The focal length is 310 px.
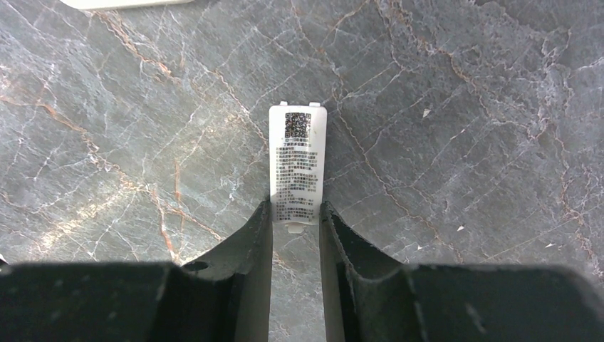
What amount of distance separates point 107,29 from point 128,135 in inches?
1.63

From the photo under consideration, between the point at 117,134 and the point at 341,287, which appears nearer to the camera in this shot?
the point at 341,287

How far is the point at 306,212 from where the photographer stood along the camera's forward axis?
0.147m

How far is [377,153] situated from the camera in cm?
14.0

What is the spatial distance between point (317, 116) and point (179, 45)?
0.059 m

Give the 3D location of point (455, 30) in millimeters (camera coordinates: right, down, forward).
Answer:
(59, -54, 116)

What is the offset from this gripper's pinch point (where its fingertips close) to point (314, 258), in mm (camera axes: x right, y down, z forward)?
(9, 31, 21)

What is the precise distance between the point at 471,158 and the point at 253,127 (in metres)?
0.102

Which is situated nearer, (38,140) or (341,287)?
(341,287)

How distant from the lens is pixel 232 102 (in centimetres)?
12.6

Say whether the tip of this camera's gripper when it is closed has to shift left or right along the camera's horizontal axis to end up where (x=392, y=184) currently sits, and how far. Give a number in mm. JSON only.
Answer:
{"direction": "right", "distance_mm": 46}

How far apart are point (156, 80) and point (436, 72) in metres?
0.112

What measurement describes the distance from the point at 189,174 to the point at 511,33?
0.475 ft

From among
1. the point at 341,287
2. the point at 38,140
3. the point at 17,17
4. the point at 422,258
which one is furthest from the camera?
the point at 422,258

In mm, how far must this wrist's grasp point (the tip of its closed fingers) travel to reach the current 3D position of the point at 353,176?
31

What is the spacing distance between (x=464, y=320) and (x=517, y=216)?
16.4 centimetres

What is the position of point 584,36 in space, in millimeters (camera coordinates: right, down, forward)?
(110, -53, 119)

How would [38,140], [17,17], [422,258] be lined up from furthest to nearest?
[422,258]
[38,140]
[17,17]

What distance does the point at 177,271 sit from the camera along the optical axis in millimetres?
39

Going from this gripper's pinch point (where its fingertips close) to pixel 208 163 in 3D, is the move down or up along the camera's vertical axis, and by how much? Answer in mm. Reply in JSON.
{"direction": "up", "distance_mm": 21}

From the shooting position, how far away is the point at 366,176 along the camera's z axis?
0.479ft

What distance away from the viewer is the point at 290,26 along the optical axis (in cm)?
11.3

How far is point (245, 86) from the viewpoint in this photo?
0.404 ft

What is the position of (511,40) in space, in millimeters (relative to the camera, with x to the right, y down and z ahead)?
(82, -51, 118)

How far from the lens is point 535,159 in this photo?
0.477 feet

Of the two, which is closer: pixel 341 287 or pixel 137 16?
pixel 341 287

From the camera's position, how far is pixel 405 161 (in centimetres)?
14.3
